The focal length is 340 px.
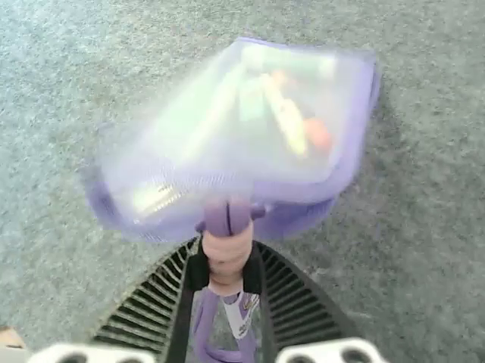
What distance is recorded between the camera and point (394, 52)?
30.3cm

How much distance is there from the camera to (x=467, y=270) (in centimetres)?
20.3

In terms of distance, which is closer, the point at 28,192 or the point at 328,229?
the point at 328,229

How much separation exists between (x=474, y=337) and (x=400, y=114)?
161 mm

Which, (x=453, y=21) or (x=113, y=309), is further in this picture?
(x=453, y=21)

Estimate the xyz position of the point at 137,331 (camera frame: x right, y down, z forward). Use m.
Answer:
(-0.026, 0.035, 0.081)

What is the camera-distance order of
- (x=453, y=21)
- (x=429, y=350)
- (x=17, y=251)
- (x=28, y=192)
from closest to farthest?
(x=429, y=350)
(x=17, y=251)
(x=28, y=192)
(x=453, y=21)

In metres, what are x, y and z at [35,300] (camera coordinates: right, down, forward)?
(-0.143, 0.079, 0.228)

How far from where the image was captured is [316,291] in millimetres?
96

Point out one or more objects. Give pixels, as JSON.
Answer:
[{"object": "stationery", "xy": [284, 113]}, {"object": "pouch", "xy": [242, 121]}]

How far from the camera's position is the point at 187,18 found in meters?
0.37

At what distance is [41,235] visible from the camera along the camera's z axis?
25.4 cm

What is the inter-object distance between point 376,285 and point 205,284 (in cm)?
13.1

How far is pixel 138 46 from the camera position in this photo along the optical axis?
0.36 meters

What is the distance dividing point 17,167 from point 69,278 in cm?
12.5

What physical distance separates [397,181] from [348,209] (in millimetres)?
41

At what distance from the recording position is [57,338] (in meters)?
0.21

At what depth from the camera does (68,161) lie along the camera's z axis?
0.29 meters
